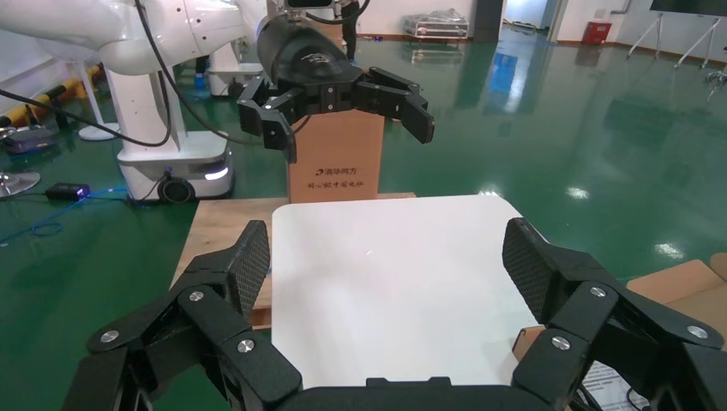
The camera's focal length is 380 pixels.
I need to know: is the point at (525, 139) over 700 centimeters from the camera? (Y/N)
N
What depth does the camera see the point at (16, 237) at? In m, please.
Somewhere near 1.966 meters.
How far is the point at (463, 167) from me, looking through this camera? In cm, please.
Close to 293.1 centimeters.
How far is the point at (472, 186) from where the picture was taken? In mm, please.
Its depth is about 2678 millimeters.
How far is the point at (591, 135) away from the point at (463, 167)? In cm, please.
Close to 148.4 centimeters.
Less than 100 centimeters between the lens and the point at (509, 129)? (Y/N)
N
